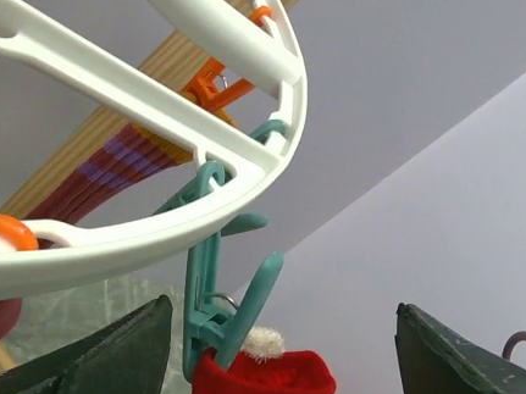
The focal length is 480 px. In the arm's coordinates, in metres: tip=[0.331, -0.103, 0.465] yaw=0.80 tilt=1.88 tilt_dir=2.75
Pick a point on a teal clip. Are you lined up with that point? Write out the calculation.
Teal clip: pixel (219, 327)
Where the gripper would land if lowered straight down: (231, 350)
Offset right in the picture ≈ -0.008 m
Offset up in the picture ≈ 0.002 m
Picture right, in the arm's axes = (cos(yaw), sin(yaw)) = (cos(0.80), sin(0.80)) = (0.697, 0.717)
Picture up, in the arm's axes = (-sin(yaw), cos(yaw)) = (-0.717, 0.697)
Move = offset right × picture right + offset up × picture up = -0.008 × (0.697, 0.717) + 0.002 × (-0.717, 0.697) = (-0.007, -0.004) m
Target = tip + move = (0.331, -0.103) + (-0.007, -0.004) = (0.324, -0.107) m
Length of the move = √((-0.007)² + (-0.004)²) = 0.008 m
Lined up (within 0.02 m)? 0.008 < 0.02, so yes
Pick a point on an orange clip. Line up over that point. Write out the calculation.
Orange clip: pixel (210, 98)
Where the gripper would land if lowered straight down: (231, 350)
Offset right in the picture ≈ -0.070 m
Offset up in the picture ≈ 0.142 m
Picture right, in the arm's axes = (cos(yaw), sin(yaw)) = (cos(0.80), sin(0.80)) = (0.697, 0.717)
Picture up, in the arm's axes = (-sin(yaw), cos(yaw)) = (-0.717, 0.697)
Move = offset right × picture right + offset up × picture up = -0.070 × (0.697, 0.717) + 0.142 × (-0.717, 0.697) = (-0.151, 0.049) m
Target = tip + move = (0.331, -0.103) + (-0.151, 0.049) = (0.180, -0.054) m
Length of the move = √((-0.151)² + 0.049²) = 0.159 m
Lined up to begin with (within 0.02 m)? 0.159 ≥ 0.02, so no
